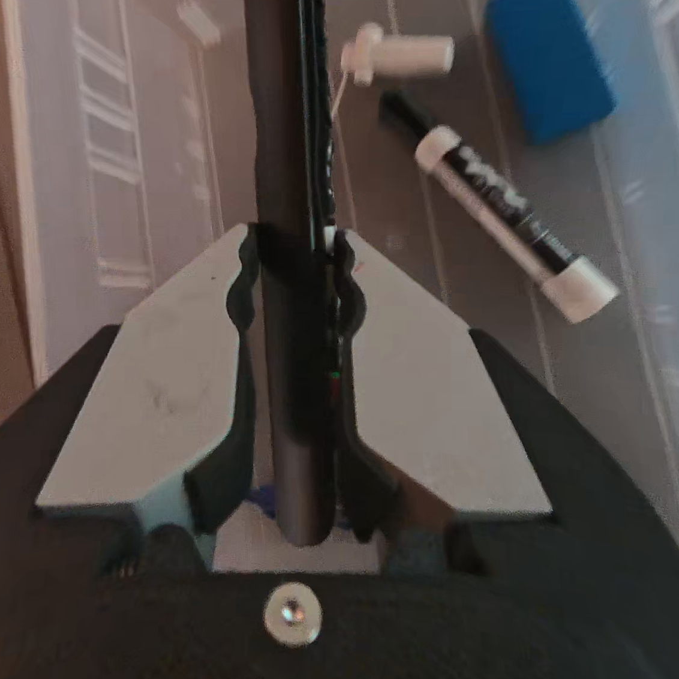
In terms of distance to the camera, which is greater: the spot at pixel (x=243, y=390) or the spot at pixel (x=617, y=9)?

the spot at pixel (x=617, y=9)

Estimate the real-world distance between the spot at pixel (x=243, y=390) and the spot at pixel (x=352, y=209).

6.3 inches

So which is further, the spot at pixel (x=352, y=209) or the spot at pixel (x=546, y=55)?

the spot at pixel (x=352, y=209)

